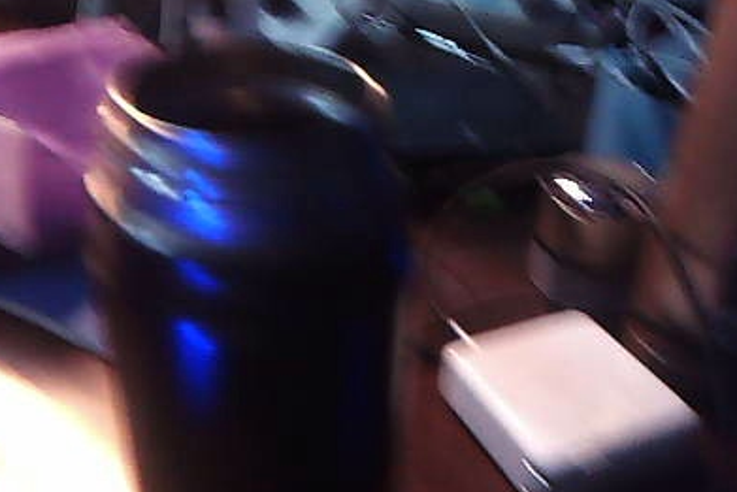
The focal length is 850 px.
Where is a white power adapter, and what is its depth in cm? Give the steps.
Location: (572, 415)
Edges: (507, 327), (633, 486)
Size in pixels = √((633 − 507)² + (486 − 327)²) = 203 px
True size ≈ 8.9 cm
Distance = focal length × true size / size in pixels = 850 × 8.9 / 203 = 37.3 cm
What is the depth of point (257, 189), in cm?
14.3
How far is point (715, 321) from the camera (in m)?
0.382
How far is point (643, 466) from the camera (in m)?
0.352
